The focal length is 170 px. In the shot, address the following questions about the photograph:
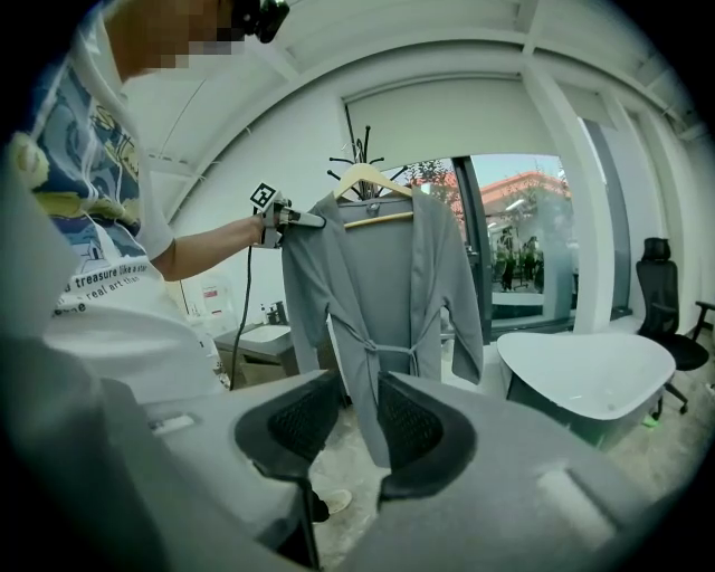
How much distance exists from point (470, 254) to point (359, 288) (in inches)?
38.37

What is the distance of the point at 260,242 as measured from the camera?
37.5 centimetres

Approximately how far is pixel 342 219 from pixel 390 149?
1020 millimetres

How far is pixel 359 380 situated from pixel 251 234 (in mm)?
444

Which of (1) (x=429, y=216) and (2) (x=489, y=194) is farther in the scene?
(2) (x=489, y=194)

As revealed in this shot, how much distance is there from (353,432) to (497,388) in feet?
3.230

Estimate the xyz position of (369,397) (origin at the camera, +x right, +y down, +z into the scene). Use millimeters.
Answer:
(27, 284, 384)

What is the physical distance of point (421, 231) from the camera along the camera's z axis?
0.368 meters

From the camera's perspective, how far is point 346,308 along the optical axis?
0.390 meters

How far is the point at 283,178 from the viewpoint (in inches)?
43.37

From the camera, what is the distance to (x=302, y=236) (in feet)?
1.290

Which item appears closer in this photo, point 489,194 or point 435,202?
point 435,202

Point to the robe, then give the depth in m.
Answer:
(380,292), 0.410 m

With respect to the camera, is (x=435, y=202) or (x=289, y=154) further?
(x=289, y=154)

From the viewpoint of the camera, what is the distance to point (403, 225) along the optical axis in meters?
0.389

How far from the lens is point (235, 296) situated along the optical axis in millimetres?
1492

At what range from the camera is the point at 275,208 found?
34.5cm

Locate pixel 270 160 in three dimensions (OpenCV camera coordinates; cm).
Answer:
(-73.1, -104.6, 112.3)
